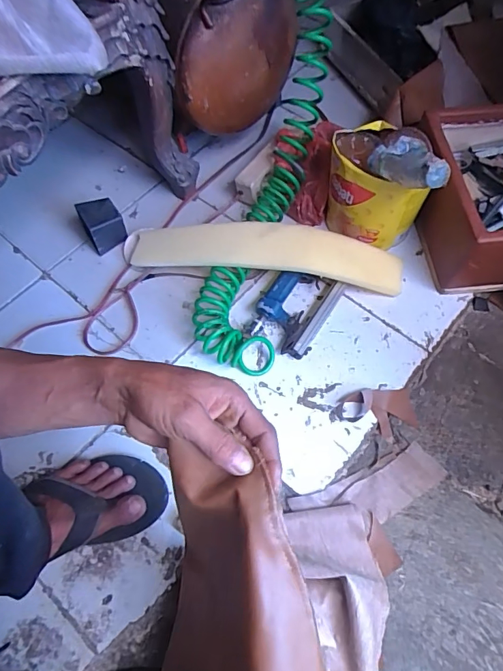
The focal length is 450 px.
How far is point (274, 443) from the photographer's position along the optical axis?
0.34m

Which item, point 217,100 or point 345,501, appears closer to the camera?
point 345,501

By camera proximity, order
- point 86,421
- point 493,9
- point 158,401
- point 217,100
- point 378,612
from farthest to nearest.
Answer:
point 493,9, point 217,100, point 378,612, point 86,421, point 158,401

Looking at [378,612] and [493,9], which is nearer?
[378,612]

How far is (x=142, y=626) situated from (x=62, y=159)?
0.81 m

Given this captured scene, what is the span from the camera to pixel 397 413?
2.160ft

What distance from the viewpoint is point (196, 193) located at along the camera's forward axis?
2.734ft

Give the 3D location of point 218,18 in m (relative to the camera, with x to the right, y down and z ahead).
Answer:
(-0.045, -0.436, 0.614)

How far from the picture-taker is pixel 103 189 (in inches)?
33.63

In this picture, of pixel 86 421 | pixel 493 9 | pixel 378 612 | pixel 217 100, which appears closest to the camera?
pixel 86 421

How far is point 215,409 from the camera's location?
352 mm

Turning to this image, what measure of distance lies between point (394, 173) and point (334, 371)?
0.962 feet

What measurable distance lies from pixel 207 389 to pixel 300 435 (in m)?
0.33

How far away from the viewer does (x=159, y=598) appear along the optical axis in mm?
555

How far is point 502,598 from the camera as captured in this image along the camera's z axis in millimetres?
548

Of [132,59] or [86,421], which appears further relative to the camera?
[132,59]

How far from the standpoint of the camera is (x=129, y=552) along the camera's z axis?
22.70 inches

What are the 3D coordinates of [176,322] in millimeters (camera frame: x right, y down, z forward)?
(-124, -22, 736)

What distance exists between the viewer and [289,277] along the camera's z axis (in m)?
0.71

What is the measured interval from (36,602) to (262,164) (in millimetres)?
760

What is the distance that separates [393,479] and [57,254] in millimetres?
662

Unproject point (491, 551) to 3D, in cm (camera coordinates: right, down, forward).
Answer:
(30.7, 27.6, 57.2)

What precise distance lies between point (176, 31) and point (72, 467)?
1.995 ft
